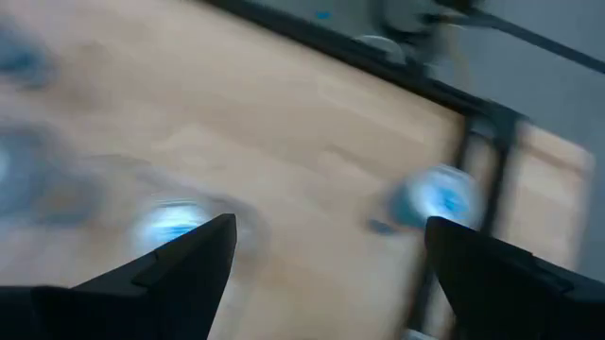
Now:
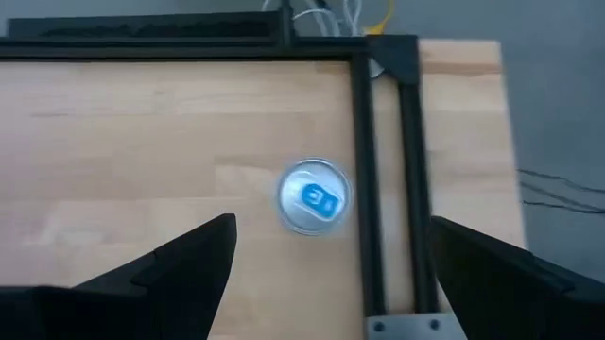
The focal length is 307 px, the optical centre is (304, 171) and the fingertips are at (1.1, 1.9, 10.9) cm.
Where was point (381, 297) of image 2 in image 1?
[421, 315]
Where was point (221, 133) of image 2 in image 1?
[339, 126]
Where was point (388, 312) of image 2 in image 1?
[428, 334]
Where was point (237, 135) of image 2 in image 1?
[351, 133]
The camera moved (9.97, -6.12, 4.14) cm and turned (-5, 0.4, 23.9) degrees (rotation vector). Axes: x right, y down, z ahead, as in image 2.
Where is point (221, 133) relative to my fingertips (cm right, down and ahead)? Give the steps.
In image 1: (339, 126)
Lens distortion: small
Corrected for the turn = (339, 126) rotated by (5, -0.4, -23.9) degrees = (310, 89)
Disparity in x = 310 - 221 = 89 px
Pixels from centre = 310 - 304 = 6 px
Depth = (focal length * move right - pixels from centre * move ahead) / disparity = (307 * 9.97 - 6 * 4.14) / 89 = (3060.79 - 24.84) / 89 = 3035.95 / 89 = 34.1 cm
Right of the camera = (x - centre x) * depth / focal length = (221 - 304) * 34.1 / 307 = -9.2 cm
Down from the camera = (y - centre y) * depth / focal length = (133 - 171) * 34.1 / 307 = -4.2 cm
From the fingertips = (right, down, depth) - fingertips = (-9.2, -4.2, 34.1) - (1.1, 1.9, 10.9) = (-10.3, -6.1, 23.2) cm
Would the fingertips close on that exact spot? no
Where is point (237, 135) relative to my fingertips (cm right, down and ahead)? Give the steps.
In image 1: (351, 133)
Lens distortion: small
Corrected for the turn = (351, 133) rotated by (5, -0.4, -23.9) degrees = (324, 91)
Disparity in x = 324 - 237 = 87 px
Pixels from centre = 324 - 304 = 20 px
Depth = (focal length * move right - pixels from centre * move ahead) / disparity = (307 * 9.97 - 20 * 4.14) / 87 = (3060.79 - 82.8) / 87 = 2977.99 / 87 = 34.2 cm
Right of the camera = (x - centre x) * depth / focal length = (237 - 304) * 34.2 / 307 = -7.5 cm
Down from the camera = (y - centre y) * depth / focal length = (135 - 171) * 34.2 / 307 = -4.0 cm
From the fingertips = (right, down, depth) - fingertips = (-7.5, -4.0, 34.2) - (1.1, 1.9, 10.9) = (-8.6, -5.9, 23.3) cm
Would the fingertips close on that exact spot? no
